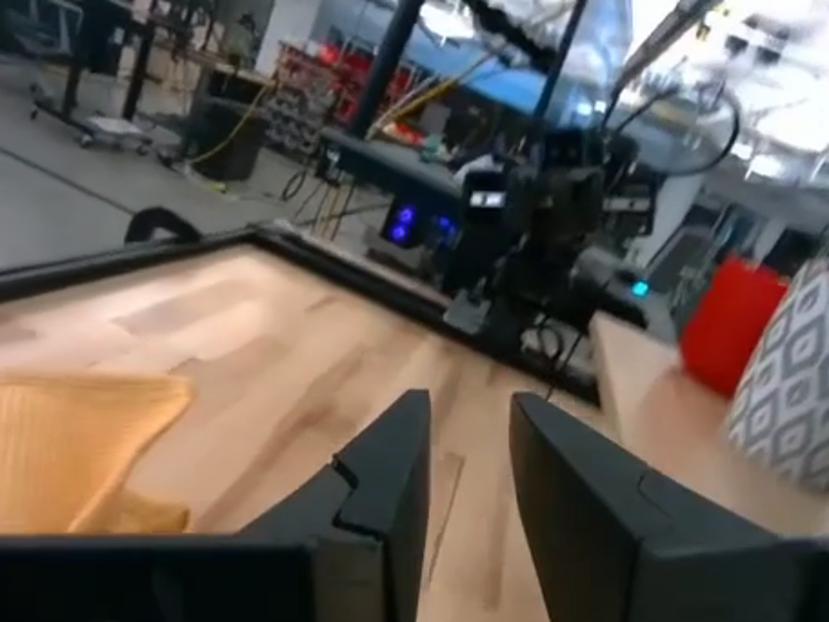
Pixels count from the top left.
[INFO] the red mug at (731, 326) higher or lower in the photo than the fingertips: higher
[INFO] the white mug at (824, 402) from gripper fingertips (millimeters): 293
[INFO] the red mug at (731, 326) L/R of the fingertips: right
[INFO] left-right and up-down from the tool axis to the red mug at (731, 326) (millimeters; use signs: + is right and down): (230, 109)
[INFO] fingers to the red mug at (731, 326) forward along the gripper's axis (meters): 0.326
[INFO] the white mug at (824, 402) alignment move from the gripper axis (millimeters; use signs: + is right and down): (207, 97)
